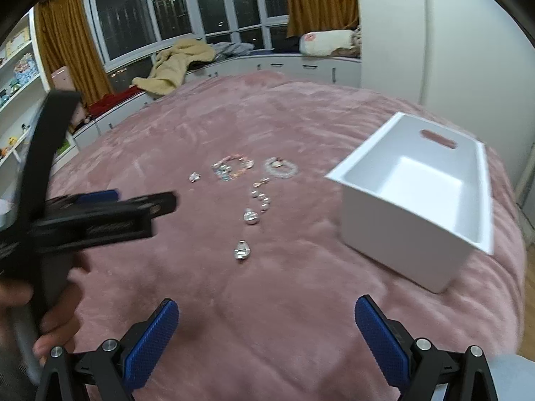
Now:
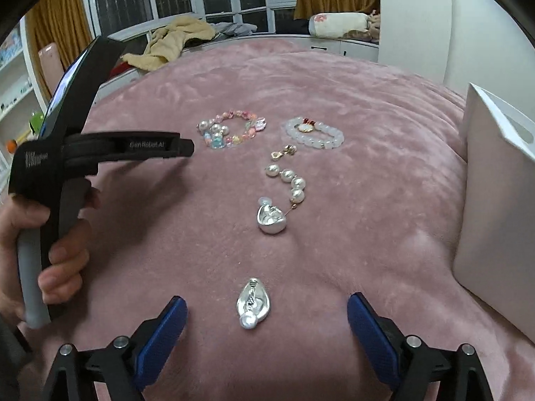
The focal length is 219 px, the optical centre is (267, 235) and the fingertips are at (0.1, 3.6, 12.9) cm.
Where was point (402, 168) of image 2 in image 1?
[325, 187]
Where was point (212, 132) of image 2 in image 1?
[221, 170]
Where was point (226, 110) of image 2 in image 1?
[229, 154]
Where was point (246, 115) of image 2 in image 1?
[241, 157]
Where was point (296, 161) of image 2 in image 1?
[267, 187]
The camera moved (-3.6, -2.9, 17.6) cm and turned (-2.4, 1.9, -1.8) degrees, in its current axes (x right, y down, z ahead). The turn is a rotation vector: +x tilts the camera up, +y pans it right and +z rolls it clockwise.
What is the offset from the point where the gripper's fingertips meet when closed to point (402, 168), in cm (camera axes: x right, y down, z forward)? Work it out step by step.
Match in image 1: (325, 187)
Lens distortion: too large to triangulate
Estimated depth ~ 16.6 cm
Right of the camera ~ 12.4 cm
Down from the camera ~ -6.2 cm
Offset = (right, down, depth) - fingertips = (12.4, -6.2, 16.6) - (0.1, 3.6, 12.9) = (12.3, -9.8, 3.7) cm
Would the fingertips close on that exact spot? no
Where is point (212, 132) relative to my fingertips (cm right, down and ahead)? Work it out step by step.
Match in image 1: (221, 170)
Lens distortion: too large to triangulate
Estimated depth ~ 23.3 cm
Right of the camera ~ -6.5 cm
Down from the camera ~ -12.2 cm
Offset = (right, down, depth) - fingertips = (-6.5, -12.2, 23.3) - (0.1, 3.6, 12.9) = (-6.6, -15.8, 10.4) cm
Would the fingertips close on that exact spot? no
